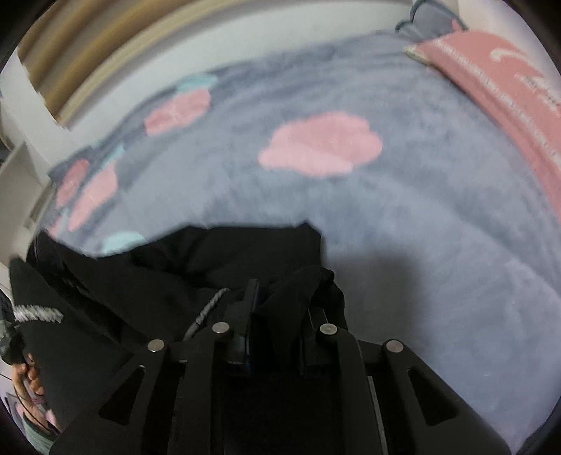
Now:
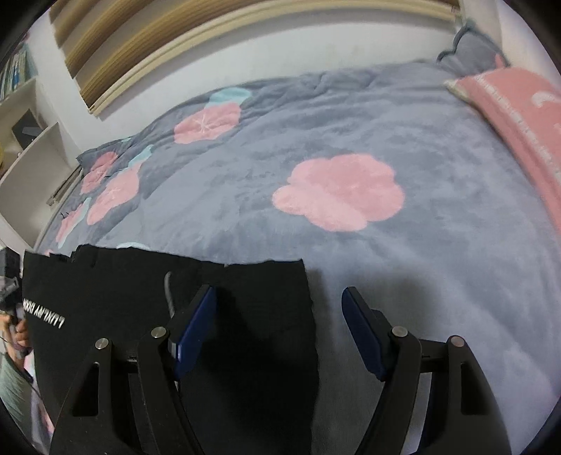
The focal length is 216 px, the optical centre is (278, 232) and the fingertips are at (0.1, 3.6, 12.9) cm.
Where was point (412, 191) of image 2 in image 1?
[388, 137]
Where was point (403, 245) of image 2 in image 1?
[391, 179]
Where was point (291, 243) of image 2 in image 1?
[287, 193]
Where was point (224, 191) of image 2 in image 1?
[209, 164]
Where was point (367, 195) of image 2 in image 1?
[347, 145]
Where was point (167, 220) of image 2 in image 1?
[153, 204]
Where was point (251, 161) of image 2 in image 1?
[231, 134]
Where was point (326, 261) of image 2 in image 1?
[325, 202]
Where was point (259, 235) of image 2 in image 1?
[254, 192]
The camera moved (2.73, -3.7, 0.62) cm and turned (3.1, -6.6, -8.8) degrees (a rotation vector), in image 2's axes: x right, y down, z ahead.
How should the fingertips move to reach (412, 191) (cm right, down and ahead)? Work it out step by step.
In image 1: (388, 137)
Lens distortion: too large to triangulate
Estimated depth: about 21.4 cm
Right of the camera: about 15.7 cm
Down from the camera: about -4.8 cm
Offset = (right, down, depth) - fingertips = (15.7, -4.8, 21.4) - (0.1, 3.6, 12.9) = (15.6, -8.4, 8.5) cm
Would closing now pinch that exact spot? no
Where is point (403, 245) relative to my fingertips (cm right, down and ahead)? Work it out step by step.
In image 1: (391, 179)
Lens distortion: too large to triangulate
Estimated depth: about 18.4 cm
Right of the camera: about 12.2 cm
Down from the camera: about 1.3 cm
Offset = (right, down, depth) - fingertips = (12.2, 1.3, 18.4) - (0.1, 3.6, 12.9) = (12.1, -2.3, 5.5) cm
Would closing now pinch that exact spot? no
